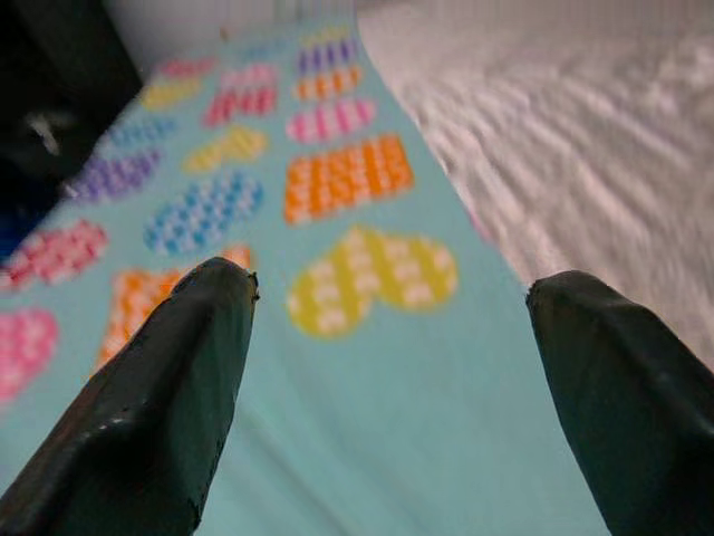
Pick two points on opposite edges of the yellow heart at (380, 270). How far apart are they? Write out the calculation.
Physical size ≈ 13.2 cm
Endpoints: (286, 299), (450, 250)
Size in pixels = √((450 - 286)² + (299 - 250)²) = 171 px
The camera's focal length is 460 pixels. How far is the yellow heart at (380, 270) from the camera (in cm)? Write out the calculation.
Distance = focal length × physical size / size in pixels = 460 × 13.2 / 171 = 35.5 cm
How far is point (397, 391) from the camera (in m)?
0.265
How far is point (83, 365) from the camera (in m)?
0.349
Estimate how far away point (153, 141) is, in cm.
73.6
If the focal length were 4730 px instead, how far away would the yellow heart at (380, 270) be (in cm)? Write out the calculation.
Distance = focal length × physical size / size in pixels = 4730 × 13.2 / 171 = 365.1 cm
